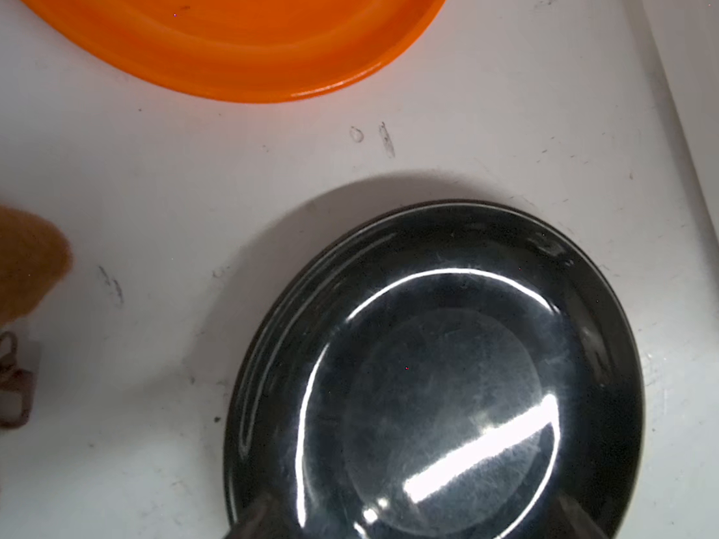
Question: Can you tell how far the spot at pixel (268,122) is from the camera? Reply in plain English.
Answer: The spot at pixel (268,122) appears at a camera distance of 14.9 cm.

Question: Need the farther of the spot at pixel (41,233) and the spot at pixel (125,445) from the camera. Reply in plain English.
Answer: Comparing the spot at pixel (41,233) with the spot at pixel (125,445), the object at greater depth is the spot at pixel (125,445).

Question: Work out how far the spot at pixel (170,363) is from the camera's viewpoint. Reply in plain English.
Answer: From the viewpoint of this photo, the spot at pixel (170,363) is 14.8 cm away.

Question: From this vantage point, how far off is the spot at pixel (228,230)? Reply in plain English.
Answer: In this image, the depth of the spot at pixel (228,230) is roughly 14.9 cm.

